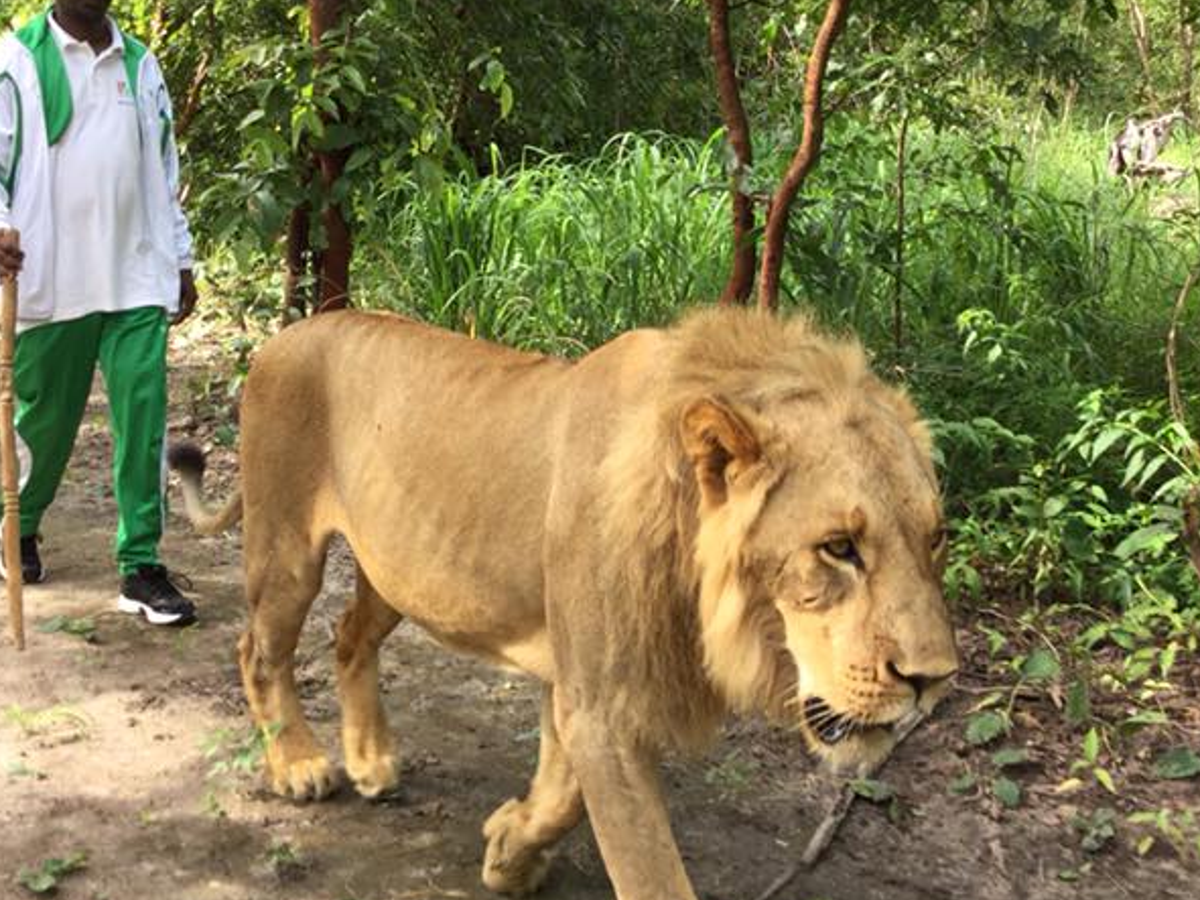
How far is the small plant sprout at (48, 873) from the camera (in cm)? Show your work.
Edge pixels: (25, 892), (83, 855)
True span ≈ 14.9 cm
Span in pixels = sqrt((83 - 25)^2 + (892 - 855)^2) = 69 px
Focal length ≈ 1540 px
Depth = focal length * true span / span in pixels = 1540 * 14.9 / 69 = 332.6 cm
